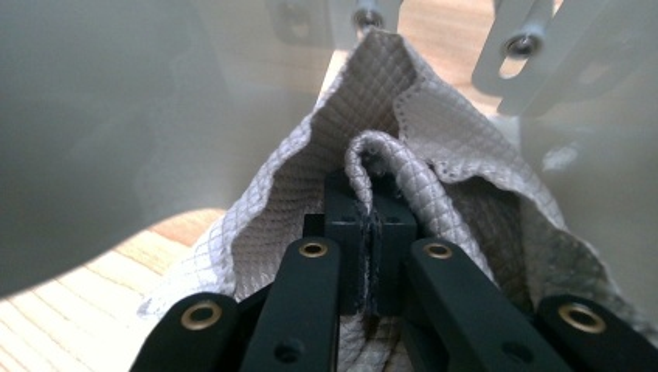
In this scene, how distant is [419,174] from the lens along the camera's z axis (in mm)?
86

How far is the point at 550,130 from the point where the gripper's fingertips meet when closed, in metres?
0.08

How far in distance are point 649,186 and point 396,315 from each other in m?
0.11

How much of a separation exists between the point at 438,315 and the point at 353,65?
6.4 cm

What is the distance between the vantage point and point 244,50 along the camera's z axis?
0.16m

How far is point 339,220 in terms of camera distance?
0.255ft

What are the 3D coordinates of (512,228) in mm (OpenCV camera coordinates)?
(47, 11, 85)

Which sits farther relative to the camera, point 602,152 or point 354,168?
point 602,152

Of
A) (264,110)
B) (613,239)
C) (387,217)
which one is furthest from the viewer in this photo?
(264,110)

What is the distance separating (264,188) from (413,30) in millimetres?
114

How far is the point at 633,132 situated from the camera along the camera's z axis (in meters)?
0.13

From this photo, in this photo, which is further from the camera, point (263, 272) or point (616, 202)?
point (616, 202)

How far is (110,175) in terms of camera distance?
0.465 feet

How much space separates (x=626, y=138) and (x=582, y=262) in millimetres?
82

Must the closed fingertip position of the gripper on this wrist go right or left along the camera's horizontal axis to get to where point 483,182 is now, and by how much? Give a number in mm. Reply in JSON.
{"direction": "right", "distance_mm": 32}

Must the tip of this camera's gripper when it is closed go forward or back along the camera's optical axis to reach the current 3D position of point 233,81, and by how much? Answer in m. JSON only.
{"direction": "forward", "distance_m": 0.042}

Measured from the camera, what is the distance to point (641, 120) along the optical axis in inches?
5.02

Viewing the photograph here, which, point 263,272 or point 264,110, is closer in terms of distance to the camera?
point 263,272

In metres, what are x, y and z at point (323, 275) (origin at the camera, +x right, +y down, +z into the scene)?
(-0.001, 0.017, 0.065)

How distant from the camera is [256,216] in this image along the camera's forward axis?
88mm

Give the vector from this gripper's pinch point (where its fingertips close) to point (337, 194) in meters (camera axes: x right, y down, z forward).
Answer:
(-0.006, -0.004, -0.024)

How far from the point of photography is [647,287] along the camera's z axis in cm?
10.6

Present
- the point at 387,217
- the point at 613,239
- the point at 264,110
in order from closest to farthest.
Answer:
the point at 387,217, the point at 613,239, the point at 264,110

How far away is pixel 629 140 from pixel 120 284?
0.644 ft

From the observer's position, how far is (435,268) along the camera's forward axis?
0.07 meters

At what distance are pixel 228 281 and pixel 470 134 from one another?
7.5 centimetres

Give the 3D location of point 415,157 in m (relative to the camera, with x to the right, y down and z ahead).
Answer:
(0.023, -0.007, 0.088)
